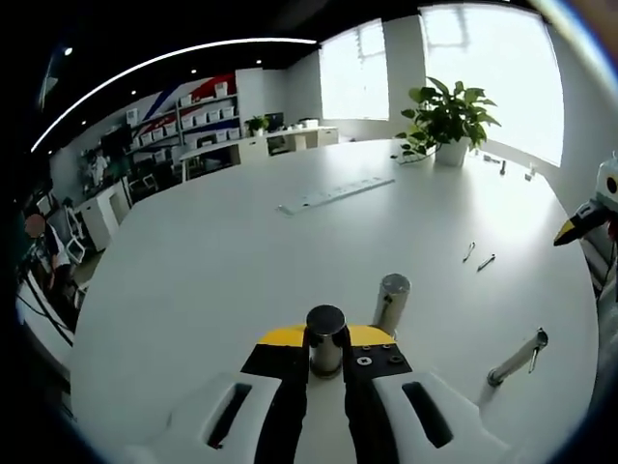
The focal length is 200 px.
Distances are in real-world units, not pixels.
I'd like to know the distance between the spot at pixel <370, 129> and the spot at pixel <212, 250>. Reply in plain English. Answer: Close to 3.33 m.
I'd like to know the distance between the spot at pixel <211, 83> and the spot at pixel <167, 127>. Reply in plain English. Answer: Close to 1.56 m.
I'd like to know the distance between the spot at pixel <315, 133> and the spot at pixel <317, 116>. Reply in plain English. Answer: Close to 1.34 m.
Are the camera and the spot at pixel <245, 110> less than 2 m apart? Answer: no
what's the gap in depth from the spot at pixel <212, 250> to the spot at pixel <370, 129>
Reply in plain English. Answer: Roughly 2.66 m.
Which sits closer to the camera, the spot at pixel <315, 133> or the spot at pixel <317, 116>, in this frame? Reply in plain English. Answer: The spot at pixel <315, 133>, it seems.
Tell me how far into the scene the spot at pixel <167, 127> sits, measured from the camera. Reply in plain English. Answer: The camera is 3.26 m from the spot at pixel <167, 127>.
